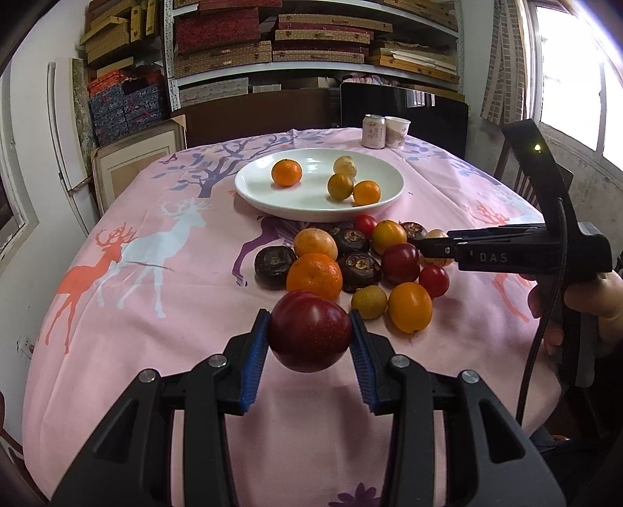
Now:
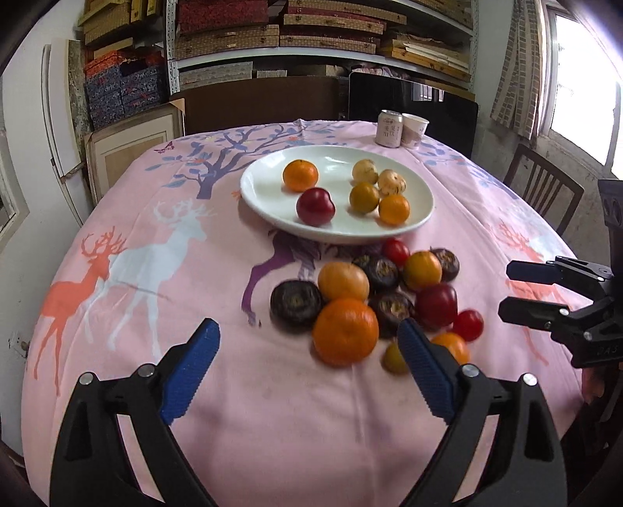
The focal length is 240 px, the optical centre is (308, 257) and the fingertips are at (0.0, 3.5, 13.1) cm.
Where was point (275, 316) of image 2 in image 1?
[258, 276]
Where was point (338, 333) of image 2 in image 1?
[304, 276]
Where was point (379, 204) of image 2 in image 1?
[353, 190]
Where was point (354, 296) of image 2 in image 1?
[320, 251]
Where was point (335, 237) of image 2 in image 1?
[310, 214]
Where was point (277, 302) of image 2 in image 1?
[259, 263]
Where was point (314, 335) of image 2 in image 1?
[286, 283]
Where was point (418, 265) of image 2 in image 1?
[382, 231]
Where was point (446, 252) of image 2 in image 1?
[414, 224]
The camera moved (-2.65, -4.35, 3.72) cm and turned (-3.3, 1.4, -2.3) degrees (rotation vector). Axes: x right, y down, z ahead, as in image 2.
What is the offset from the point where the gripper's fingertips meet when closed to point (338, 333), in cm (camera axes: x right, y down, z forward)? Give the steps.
Same point in image 1: (304, 276)
Lens distortion: small
Corrected for the turn = (304, 276) rotated by (3.3, -1.4, 2.3) degrees = (298, 262)
Shift in y = 262 - 333 = -71 px
Pixels from centre = 262 - 257 = 5 px
Depth = (focal length × move down - pixels from centre × move ahead) / shift = (240 × (-4.35) - 5 × 3.72) / (-71) = (-1044 - 18.6) / (-71) = -1062.6 / (-71) = 15.0 cm
Right of the camera ≈ 2.0 cm
Down from the camera ≈ 5.0 cm
Offset = (right, down, depth) - fingertips = (2.0, 5.0, 15.0) - (0.0, 3.5, 13.1) = (2.0, 1.5, 1.9) cm
Between the fingers? no
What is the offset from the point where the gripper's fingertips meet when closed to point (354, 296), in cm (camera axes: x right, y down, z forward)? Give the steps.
Same point in image 1: (320, 251)
Lens distortion: small
Corrected for the turn = (320, 251) rotated by (3.3, -1.4, 2.3) degrees = (315, 238)
Shift in y = 238 - 296 = -58 px
Pixels from centre = 238 - 257 = -19 px
Depth = (focal length × move down - pixels from centre × move ahead) / shift = (240 × (-4.35) - (-19) × 3.72) / (-58) = (-1044 - (-70.68)) / (-58) = -973.32 / (-58) = 16.8 cm
Right of the camera = (x - centre x) × depth / focal length = (354 - 308) × 16.8 / 240 = 3.2 cm
Down from the camera = (y - centre y) × depth / focal length = (296 - 257) × 16.8 / 240 = 2.7 cm
Offset = (right, down, depth) - fingertips = (3.2, 2.7, 16.8) - (0.0, 3.5, 13.1) = (3.2, -0.8, 3.7) cm
Between the fingers? no
